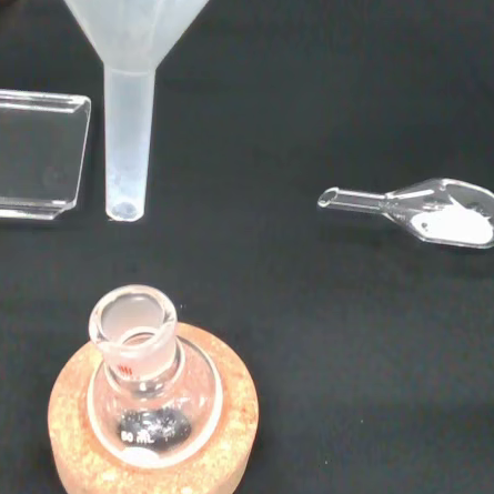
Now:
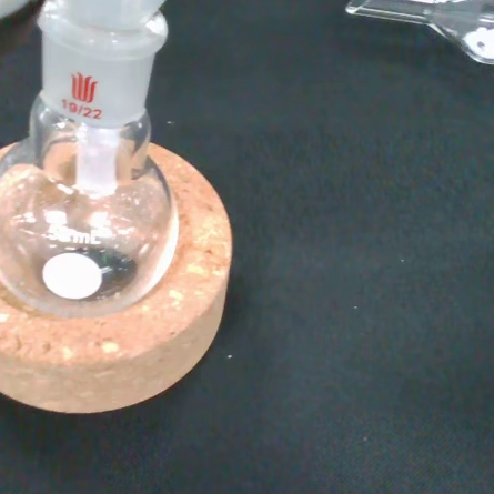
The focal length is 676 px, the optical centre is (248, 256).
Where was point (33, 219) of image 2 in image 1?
[128, 410]
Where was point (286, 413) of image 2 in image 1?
out of view
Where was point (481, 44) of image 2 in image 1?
[424, 225]
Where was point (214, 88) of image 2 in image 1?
[229, 267]
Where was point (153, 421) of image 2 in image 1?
out of view
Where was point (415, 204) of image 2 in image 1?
[379, 360]
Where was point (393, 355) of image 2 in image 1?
[366, 482]
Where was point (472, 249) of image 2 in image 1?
[421, 395]
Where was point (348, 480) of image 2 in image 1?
out of view
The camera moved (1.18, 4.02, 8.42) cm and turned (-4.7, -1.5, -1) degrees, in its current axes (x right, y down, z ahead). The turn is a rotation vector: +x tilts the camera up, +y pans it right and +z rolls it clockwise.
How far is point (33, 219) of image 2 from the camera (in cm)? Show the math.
In image 1: (128, 410)
Lens distortion: small
With the camera's turn undone = (128, 410) rotated by (4.7, 1.5, 1) degrees = (146, 350)
Parallax in y = 350 - 219 = 131 px
Pixels from centre = 350 - 256 = 94 px
Depth = (focal length × move down - pixels from centre × move ahead) / parallax = (676 × 4.02 - 94 × 8.42) / 131 = (2717.52 - 791.48) / 131 = 1926.04 / 131 = 14.7 cm
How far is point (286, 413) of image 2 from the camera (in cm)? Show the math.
In image 1: out of view, so can't triangulate
Estimated depth ≈ 17.6 cm
